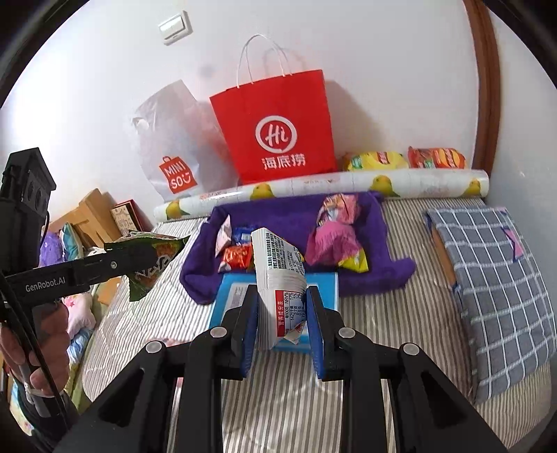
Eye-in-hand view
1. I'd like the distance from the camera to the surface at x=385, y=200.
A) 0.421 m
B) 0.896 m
A
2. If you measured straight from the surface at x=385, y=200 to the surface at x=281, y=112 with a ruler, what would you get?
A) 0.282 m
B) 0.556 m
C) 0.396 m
A
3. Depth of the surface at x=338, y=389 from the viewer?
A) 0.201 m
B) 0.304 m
A
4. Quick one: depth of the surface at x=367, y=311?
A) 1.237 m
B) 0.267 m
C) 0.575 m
B
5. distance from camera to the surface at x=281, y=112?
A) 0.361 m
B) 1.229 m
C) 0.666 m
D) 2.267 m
A
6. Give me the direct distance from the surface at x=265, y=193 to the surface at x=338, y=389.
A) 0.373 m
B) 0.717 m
A
